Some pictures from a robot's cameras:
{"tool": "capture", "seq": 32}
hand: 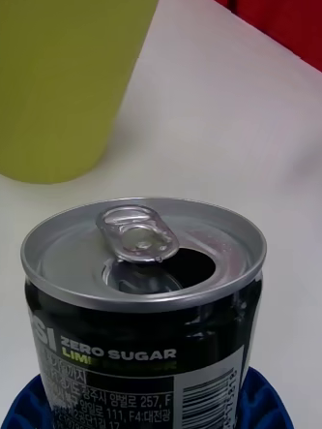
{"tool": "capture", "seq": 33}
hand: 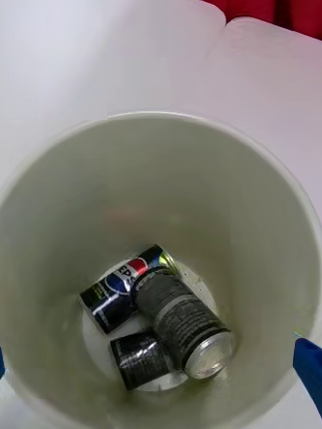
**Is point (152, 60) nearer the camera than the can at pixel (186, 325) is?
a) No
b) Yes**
a) No

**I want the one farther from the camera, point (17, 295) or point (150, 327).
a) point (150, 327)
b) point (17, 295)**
a) point (150, 327)

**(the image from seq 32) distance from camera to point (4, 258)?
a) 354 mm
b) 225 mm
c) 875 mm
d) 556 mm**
a) 354 mm

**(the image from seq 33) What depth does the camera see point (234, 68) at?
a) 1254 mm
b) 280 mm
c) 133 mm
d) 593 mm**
d) 593 mm

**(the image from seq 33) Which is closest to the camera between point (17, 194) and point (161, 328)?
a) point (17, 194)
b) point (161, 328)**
a) point (17, 194)

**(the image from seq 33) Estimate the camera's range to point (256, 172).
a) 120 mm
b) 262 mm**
b) 262 mm

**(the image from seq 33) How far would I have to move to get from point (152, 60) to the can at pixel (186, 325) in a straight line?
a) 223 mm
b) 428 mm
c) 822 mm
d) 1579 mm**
b) 428 mm

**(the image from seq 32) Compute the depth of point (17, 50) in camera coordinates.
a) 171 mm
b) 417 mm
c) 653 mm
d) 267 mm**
d) 267 mm

